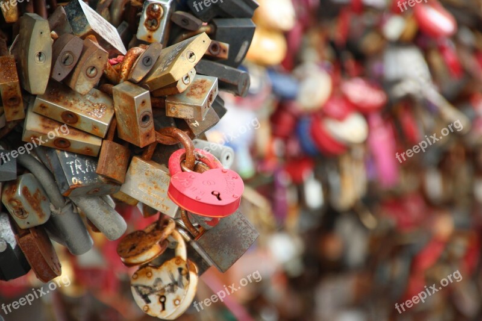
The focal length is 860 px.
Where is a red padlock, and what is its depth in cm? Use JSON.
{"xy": [205, 186], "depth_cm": 52.6}
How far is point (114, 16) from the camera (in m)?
0.601
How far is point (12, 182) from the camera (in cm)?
55.0
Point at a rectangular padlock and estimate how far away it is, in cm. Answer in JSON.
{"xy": [76, 174], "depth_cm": 54.2}
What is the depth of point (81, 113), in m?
0.540
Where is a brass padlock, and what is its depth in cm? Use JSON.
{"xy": [34, 53], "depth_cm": 52.1}
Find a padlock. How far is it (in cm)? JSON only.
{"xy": [164, 280], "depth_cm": 59.8}
